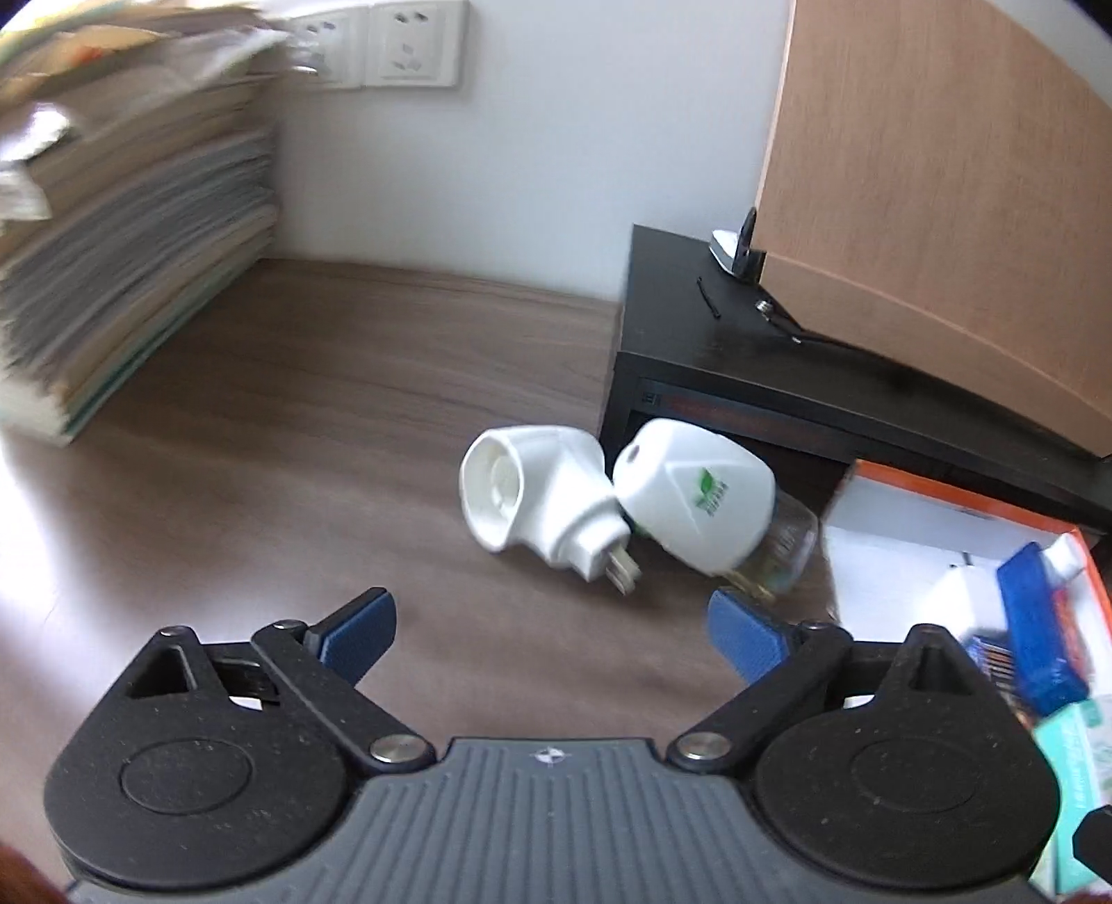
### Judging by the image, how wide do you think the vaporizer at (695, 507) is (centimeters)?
about 5.4 centimeters

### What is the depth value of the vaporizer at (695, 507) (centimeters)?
about 19.4 centimeters

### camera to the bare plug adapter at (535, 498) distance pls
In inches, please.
about 7.9 inches

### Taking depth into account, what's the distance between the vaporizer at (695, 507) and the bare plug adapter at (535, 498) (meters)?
about 0.062 meters

